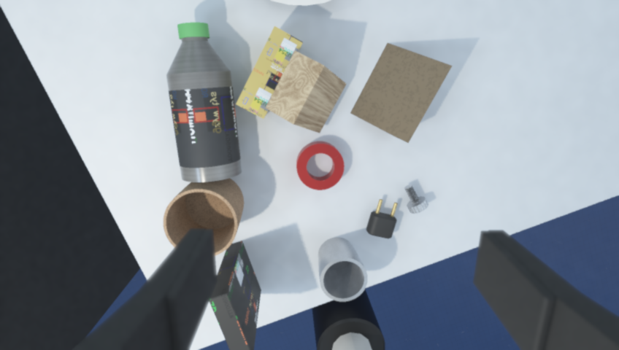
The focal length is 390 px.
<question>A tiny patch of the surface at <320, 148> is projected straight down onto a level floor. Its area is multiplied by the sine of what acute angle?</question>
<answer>90°</answer>
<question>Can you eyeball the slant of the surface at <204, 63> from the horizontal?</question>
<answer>40°</answer>
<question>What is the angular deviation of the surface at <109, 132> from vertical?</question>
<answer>90°</answer>
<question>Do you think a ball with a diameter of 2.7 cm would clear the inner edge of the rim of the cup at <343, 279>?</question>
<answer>yes</answer>
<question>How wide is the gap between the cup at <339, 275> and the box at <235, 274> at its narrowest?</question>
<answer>7.9 cm</answer>
